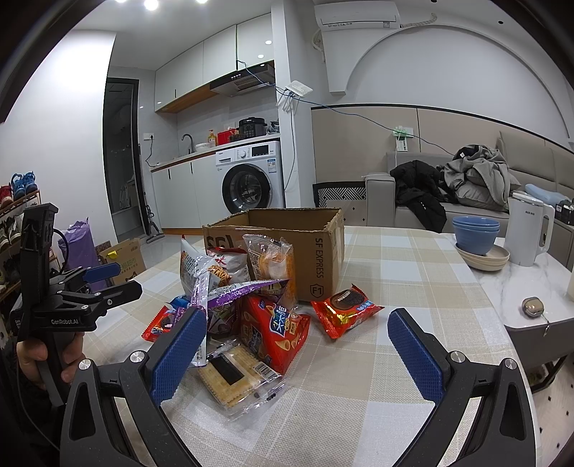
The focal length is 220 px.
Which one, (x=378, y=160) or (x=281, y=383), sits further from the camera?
(x=378, y=160)

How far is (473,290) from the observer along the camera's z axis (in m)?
0.27

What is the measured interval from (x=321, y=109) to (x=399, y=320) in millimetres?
2574

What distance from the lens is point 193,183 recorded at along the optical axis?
2345mm

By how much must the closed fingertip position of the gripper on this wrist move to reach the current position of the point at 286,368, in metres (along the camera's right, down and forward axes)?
(-0.008, 0.082, 0.066)

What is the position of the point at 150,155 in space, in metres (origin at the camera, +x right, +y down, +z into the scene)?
(-2.130, -1.378, 2.536)

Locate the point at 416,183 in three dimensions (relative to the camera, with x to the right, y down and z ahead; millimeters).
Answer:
(880, -463, 1353)

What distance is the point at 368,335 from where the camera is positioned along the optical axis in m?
0.23

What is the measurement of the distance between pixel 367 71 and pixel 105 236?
120.05 inches

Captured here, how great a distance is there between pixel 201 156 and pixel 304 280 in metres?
2.41

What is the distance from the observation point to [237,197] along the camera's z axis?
2084 millimetres

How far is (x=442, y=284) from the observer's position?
0.989 ft

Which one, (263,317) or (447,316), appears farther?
(447,316)

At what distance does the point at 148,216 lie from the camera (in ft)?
8.90

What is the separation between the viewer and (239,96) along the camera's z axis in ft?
7.61

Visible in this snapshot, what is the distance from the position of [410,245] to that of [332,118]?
2172 millimetres

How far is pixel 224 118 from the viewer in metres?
2.50

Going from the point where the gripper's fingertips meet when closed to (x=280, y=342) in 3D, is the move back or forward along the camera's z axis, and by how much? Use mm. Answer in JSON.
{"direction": "forward", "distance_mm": 70}

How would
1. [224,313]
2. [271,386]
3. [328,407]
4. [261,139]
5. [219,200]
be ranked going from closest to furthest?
[328,407]
[271,386]
[224,313]
[261,139]
[219,200]

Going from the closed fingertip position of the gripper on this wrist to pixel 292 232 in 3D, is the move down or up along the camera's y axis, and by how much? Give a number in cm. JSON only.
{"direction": "up", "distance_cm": 5.7}

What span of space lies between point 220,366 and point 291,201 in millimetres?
1810

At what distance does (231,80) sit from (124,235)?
292.7 centimetres

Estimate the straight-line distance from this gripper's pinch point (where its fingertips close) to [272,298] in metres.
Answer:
0.10

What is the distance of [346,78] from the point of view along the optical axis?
5.956 feet

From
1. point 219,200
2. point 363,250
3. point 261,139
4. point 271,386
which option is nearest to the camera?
point 271,386

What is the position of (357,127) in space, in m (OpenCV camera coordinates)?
(0.681, -1.296, 2.033)
